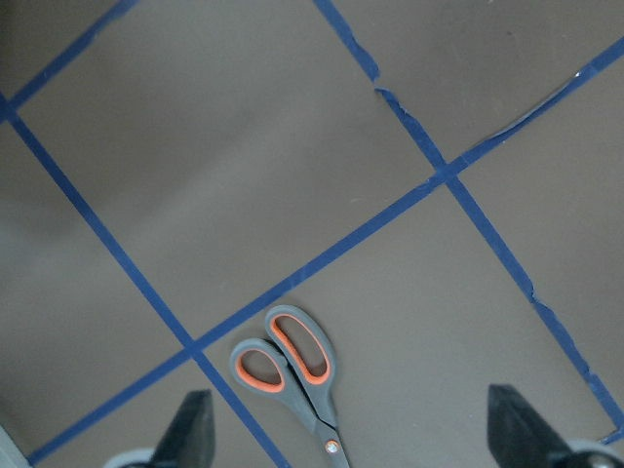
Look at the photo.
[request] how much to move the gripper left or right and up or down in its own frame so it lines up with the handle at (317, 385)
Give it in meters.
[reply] Move the gripper 0.011m to the left and 0.077m down.
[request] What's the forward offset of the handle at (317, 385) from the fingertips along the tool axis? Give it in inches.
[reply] 7.1in ahead.
